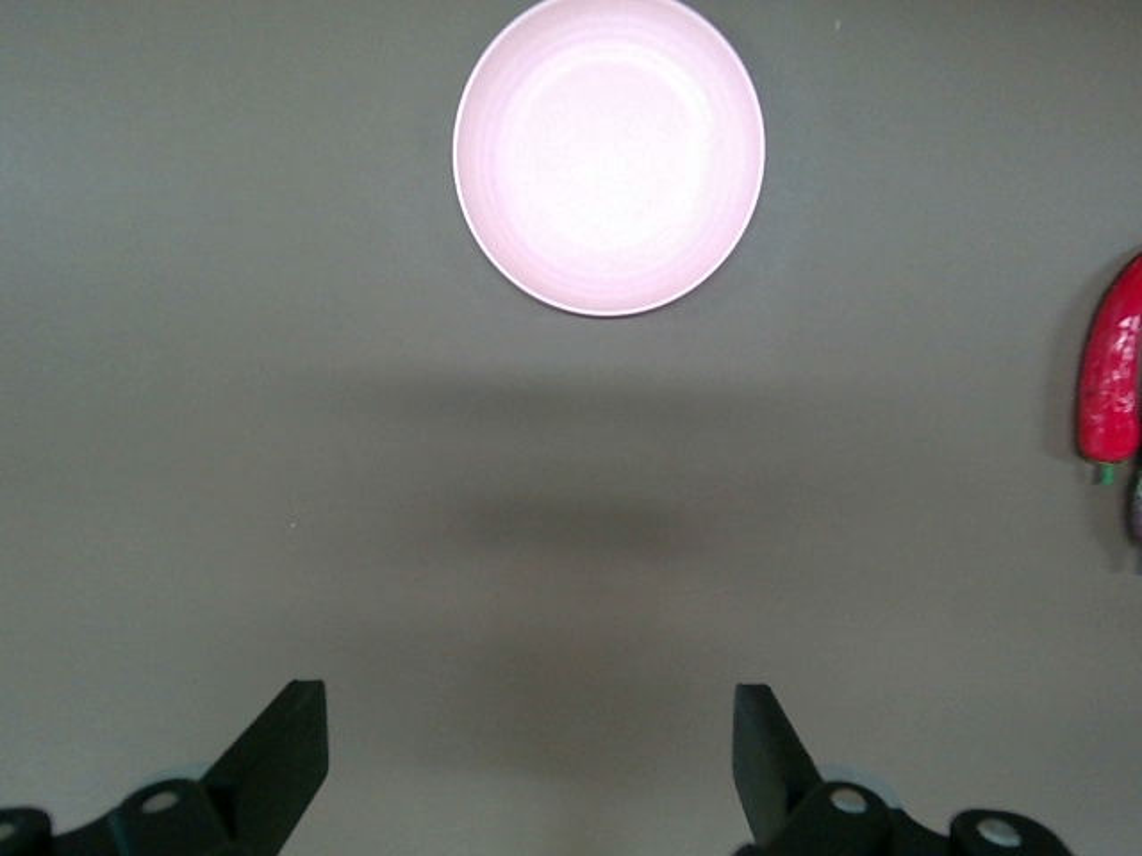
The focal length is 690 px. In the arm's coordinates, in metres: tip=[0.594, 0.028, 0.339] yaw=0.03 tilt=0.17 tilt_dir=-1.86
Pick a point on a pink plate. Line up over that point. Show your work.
Pink plate: at (609, 154)
Where the gripper would land: (587, 403)
Error right in the picture ≈ 0.018 m
Error up in the picture ≈ 0.168 m
Picture right, in the arm's axes = (cos(yaw), sin(yaw)) = (cos(0.03), sin(0.03)) = (1.000, 0.030)
Picture up, in the arm's axes = (-sin(yaw), cos(yaw)) = (-0.030, 1.000)
Move = error right * picture right + error up * picture up = 0.018 * (1.000, 0.030) + 0.168 * (-0.030, 1.000) = (0.013, 0.169) m
New position = tip + move = (0.594, 0.028) + (0.013, 0.169) = (0.607, 0.197) m
Length of the move = sqrt(0.013^2 + 0.169^2) = 0.169 m
Lined up before the move (within 0.02 m)? 0.169 >= 0.02, so no
